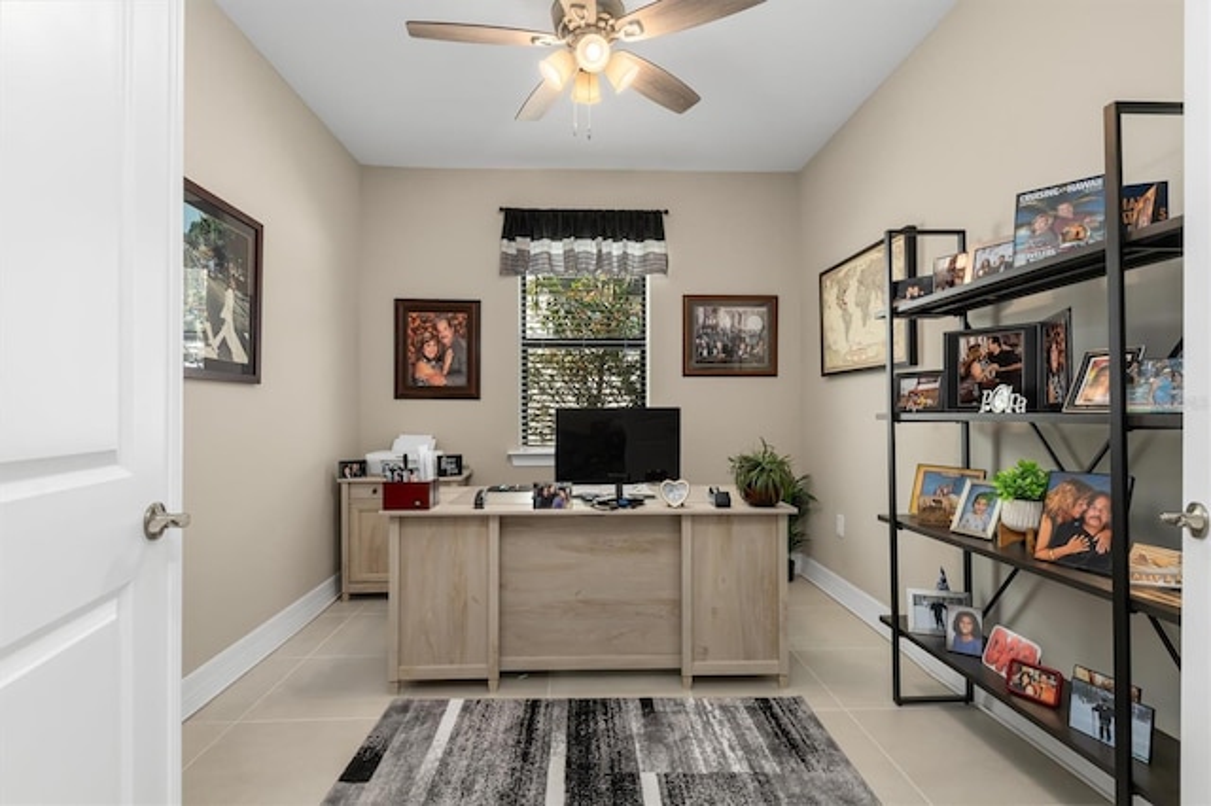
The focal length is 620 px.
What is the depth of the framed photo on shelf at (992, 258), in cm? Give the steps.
Edge pixels: (972, 264), (1014, 250)
True size ≈ 15.1 cm
Apparent size = sqrt((1014 - 972)^2 + (264 - 250)^2) = 44 px
Depth = focal length * true size / apparent size = 620 * 15.1 / 44 = 212.8 cm
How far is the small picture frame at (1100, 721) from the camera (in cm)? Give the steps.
Edge pixels: (1068, 704), (1153, 737)
True size ≈ 25.0 cm
Apparent size = sqrt((1153 - 1068)^2 + (737 - 704)^2) = 91 px
Depth = focal length * true size / apparent size = 620 * 25.0 / 91 = 170.3 cm
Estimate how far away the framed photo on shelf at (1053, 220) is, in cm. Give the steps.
Edge pixels: (1014, 220), (1104, 220)
True size ≈ 26.5 cm
Apparent size = 1104 - 1014 = 90 px
Depth = focal length * true size / apparent size = 620 * 26.5 / 90 = 182.6 cm
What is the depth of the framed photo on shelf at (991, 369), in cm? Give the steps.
Edge pixels: (943, 367), (1037, 367)
True size ≈ 32.1 cm
Apparent size = 1037 - 943 = 94 px
Depth = focal length * true size / apparent size = 620 * 32.1 / 94 = 211.7 cm
